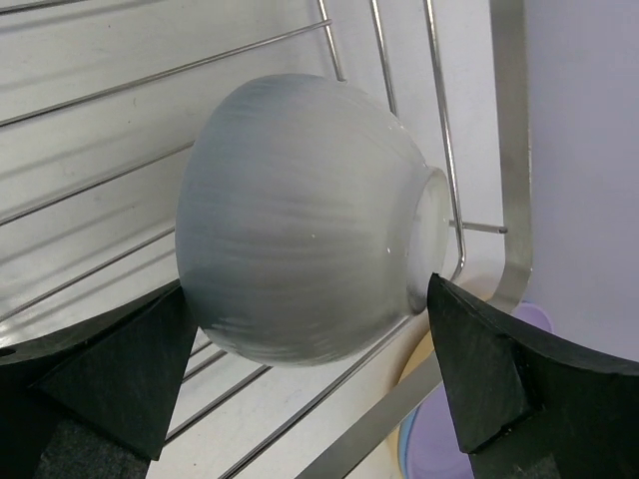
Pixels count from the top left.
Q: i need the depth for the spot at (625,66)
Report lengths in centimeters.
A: 30.7 centimeters.
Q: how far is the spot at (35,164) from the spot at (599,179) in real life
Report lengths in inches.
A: Close to 16.6 inches.
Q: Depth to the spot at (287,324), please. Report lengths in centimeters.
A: Maybe 11.1 centimeters.
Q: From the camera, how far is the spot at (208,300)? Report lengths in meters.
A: Its depth is about 0.114 meters.
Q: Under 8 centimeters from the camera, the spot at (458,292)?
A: No.
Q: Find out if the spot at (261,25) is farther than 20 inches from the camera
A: No.
